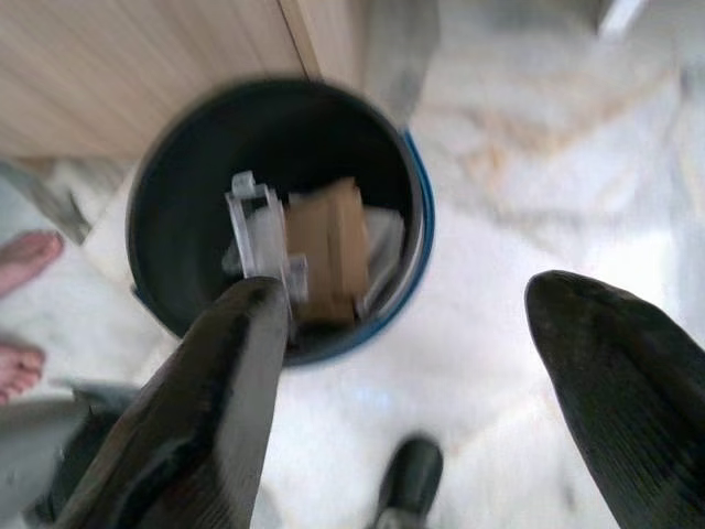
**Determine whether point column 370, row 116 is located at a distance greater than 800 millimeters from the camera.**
no

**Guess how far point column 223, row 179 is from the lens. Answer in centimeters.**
It's roughly 50.7 centimeters from the lens.

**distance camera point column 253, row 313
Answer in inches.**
It's about 3.0 inches away.

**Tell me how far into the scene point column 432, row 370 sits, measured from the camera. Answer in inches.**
Roughly 24.2 inches from the viewpoint.

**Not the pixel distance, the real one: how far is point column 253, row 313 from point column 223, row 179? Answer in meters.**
About 0.461 meters, straight-line.

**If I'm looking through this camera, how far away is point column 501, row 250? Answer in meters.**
Close to 0.639 meters.

